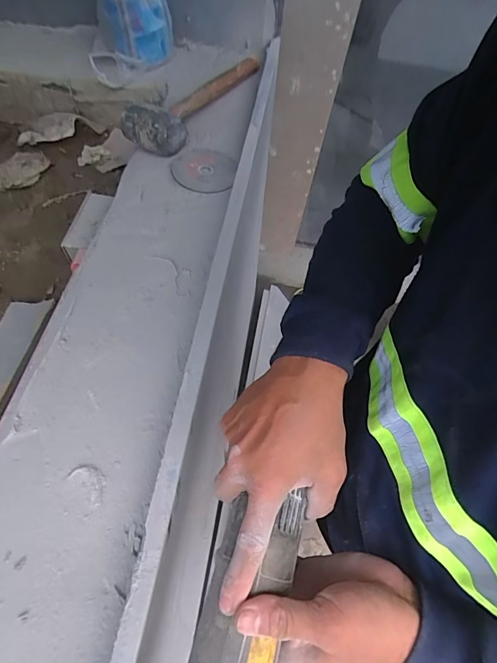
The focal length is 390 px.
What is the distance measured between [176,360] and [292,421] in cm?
20.1

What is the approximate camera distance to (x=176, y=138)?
24.31 inches

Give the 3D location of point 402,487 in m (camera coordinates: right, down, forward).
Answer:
(0.111, 0.112, 0.278)

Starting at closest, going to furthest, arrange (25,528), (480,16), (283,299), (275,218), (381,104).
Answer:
(25,528) → (480,16) → (381,104) → (275,218) → (283,299)

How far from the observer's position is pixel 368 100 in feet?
3.698

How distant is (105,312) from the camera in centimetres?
46.1

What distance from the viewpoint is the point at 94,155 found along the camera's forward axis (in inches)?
32.47

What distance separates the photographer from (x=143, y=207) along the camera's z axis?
1.826ft

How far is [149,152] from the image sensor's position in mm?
628

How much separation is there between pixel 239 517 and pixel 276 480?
5.0cm

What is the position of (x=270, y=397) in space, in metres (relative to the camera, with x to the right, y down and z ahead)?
(0.016, 0.049, 0.286)

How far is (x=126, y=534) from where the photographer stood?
0.340m

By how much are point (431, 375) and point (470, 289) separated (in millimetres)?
60

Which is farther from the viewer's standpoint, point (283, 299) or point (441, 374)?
point (283, 299)

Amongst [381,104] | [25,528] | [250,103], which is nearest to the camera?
[25,528]

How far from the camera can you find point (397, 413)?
275 millimetres

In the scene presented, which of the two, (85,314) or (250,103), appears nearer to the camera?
(85,314)

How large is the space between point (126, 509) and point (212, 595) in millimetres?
122

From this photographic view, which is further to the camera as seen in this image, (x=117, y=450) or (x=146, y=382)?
(x=146, y=382)

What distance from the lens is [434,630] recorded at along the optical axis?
0.806ft

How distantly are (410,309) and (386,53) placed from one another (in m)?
1.106

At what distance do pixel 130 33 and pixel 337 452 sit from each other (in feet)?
2.816

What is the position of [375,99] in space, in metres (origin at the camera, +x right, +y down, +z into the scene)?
(0.375, -0.683, 1.138)
